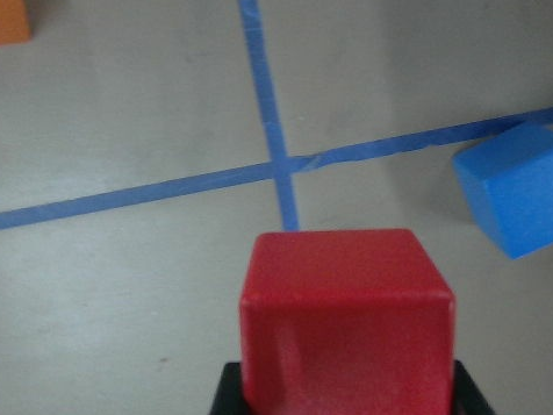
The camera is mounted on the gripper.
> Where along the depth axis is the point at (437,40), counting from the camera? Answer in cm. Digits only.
28
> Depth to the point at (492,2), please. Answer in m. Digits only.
0.28
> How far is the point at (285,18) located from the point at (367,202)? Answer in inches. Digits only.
4
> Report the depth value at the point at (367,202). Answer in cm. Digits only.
31
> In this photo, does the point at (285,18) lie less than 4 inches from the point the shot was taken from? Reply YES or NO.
NO
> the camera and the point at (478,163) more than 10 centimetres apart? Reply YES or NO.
YES
